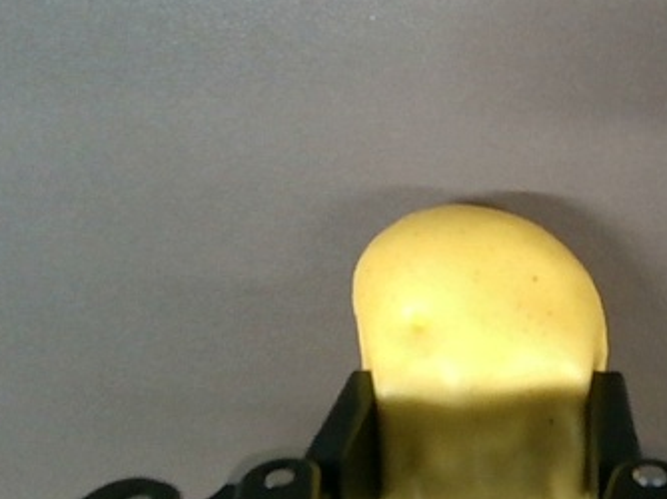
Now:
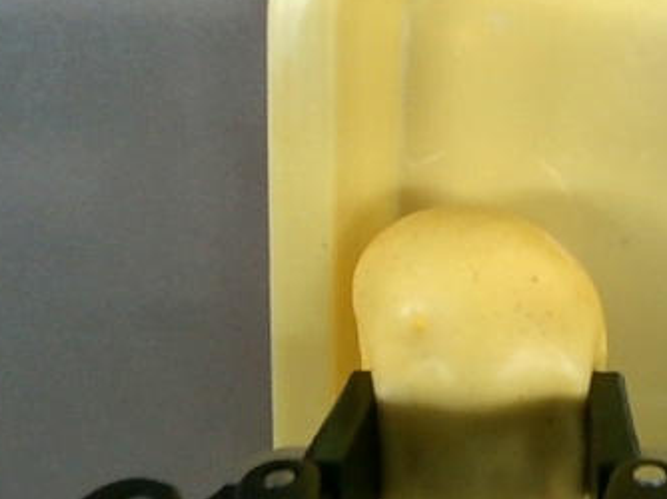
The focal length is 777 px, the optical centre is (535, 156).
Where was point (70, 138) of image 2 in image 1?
out of view
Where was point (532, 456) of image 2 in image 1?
moved
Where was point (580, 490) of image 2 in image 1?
moved
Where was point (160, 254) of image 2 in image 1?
out of view
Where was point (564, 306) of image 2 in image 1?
moved
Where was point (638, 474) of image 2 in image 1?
on the gripper
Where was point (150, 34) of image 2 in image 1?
out of view
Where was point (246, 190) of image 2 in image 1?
out of view
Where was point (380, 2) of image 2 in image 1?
out of view
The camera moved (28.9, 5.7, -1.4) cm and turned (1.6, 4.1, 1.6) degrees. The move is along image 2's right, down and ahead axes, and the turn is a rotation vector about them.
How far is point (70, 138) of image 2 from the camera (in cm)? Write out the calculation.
Same point in image 1: out of view, so can't triangulate
Depth ≈ 19.6 cm
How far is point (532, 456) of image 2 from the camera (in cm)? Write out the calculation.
Same point in image 1: it moved, so can't triangulate
Depth ≈ 14.4 cm
